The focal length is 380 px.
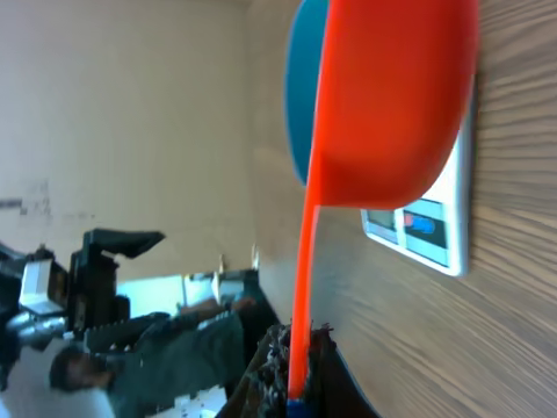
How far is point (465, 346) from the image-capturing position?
30.6cm

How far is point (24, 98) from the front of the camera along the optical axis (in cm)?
88.7

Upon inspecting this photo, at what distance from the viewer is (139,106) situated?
970 millimetres

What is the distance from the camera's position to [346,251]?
530mm

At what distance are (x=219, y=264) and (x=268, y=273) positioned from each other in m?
0.182

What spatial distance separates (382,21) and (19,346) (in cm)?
53.8

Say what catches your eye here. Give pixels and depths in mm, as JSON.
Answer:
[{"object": "scoop", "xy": [386, 105], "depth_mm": 87}]

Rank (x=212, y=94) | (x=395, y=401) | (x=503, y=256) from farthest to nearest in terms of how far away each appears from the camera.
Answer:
(x=212, y=94)
(x=395, y=401)
(x=503, y=256)

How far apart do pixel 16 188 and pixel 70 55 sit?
0.335m

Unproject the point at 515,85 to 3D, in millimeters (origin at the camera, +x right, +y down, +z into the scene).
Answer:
(159, -83, 238)

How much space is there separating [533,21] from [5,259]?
0.530 meters

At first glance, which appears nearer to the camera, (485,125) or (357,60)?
(357,60)

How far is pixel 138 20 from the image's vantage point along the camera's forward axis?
0.915m

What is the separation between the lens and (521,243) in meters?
0.244

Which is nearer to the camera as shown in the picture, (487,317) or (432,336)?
(487,317)

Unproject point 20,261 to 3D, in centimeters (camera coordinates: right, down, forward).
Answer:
(-28.0, 5.8, 43.1)

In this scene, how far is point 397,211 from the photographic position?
358 millimetres

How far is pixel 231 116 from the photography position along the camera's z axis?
3.484 feet
